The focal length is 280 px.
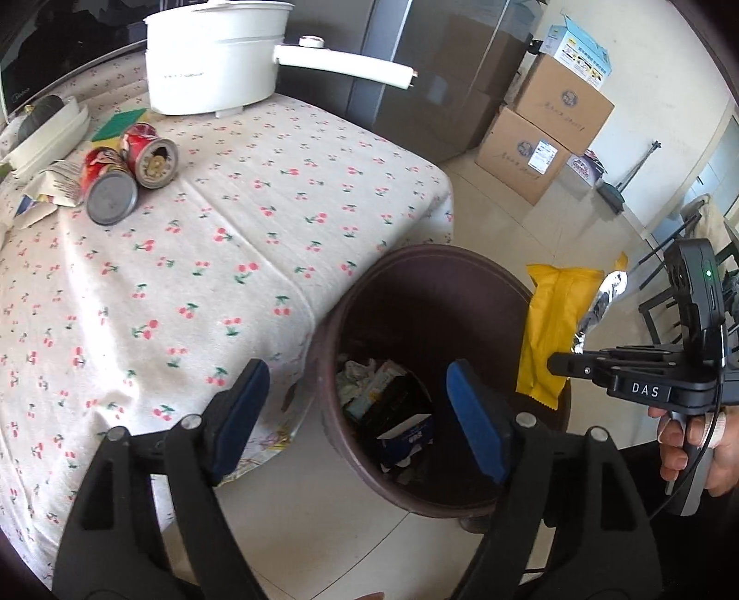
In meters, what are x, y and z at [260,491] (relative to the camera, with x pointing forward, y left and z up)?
(0.348, 0.153, -0.318)

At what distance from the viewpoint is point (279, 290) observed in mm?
173

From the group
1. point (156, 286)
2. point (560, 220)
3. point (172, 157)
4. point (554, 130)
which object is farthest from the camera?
point (560, 220)

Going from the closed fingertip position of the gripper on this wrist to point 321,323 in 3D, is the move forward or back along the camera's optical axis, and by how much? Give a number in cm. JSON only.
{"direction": "forward", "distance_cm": 6.9}

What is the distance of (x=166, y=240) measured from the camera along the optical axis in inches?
7.02

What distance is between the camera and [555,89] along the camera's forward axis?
24.90 inches

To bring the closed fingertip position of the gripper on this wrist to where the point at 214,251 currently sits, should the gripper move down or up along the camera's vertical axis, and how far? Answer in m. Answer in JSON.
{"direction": "up", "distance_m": 0.062}

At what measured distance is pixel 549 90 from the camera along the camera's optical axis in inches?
25.56

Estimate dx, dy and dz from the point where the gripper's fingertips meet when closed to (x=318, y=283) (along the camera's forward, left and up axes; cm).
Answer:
(5.5, 2.5, 3.9)

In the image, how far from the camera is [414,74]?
12.41 inches

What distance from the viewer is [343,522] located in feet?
1.135

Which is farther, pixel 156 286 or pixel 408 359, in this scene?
pixel 408 359

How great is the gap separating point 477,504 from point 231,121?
497mm

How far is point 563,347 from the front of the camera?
0.177 meters

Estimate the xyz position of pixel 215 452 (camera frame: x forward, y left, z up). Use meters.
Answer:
(0.062, 0.039, -0.044)

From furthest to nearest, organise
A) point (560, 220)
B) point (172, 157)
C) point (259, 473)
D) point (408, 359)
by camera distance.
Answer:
point (560, 220) > point (408, 359) > point (259, 473) > point (172, 157)

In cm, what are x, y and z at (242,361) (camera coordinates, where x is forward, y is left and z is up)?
(14.7, 6.4, -4.0)

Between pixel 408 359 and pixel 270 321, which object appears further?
pixel 408 359

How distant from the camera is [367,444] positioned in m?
0.376

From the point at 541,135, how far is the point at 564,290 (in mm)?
992

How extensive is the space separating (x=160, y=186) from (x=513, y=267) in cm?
82.7

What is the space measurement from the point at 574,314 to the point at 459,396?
15.2 centimetres

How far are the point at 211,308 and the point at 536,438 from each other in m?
0.172

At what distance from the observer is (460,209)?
2.656ft

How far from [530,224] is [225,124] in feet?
3.315

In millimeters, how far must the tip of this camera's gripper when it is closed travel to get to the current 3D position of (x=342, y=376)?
307
